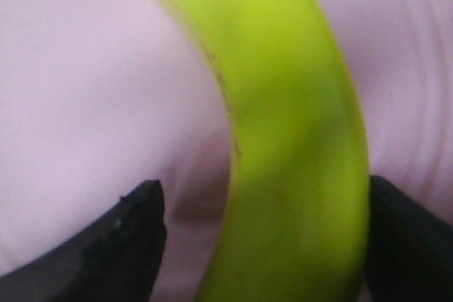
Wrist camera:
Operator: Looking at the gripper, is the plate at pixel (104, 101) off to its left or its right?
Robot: left
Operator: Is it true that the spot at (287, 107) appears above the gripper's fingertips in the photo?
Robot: yes
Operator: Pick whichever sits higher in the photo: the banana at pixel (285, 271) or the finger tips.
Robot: the finger tips
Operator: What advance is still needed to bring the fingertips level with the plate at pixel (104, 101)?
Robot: 3.7 cm
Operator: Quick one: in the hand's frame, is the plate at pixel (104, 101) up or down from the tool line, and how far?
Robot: up 2.4 cm
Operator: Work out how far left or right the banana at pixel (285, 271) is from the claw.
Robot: right 0.6 cm
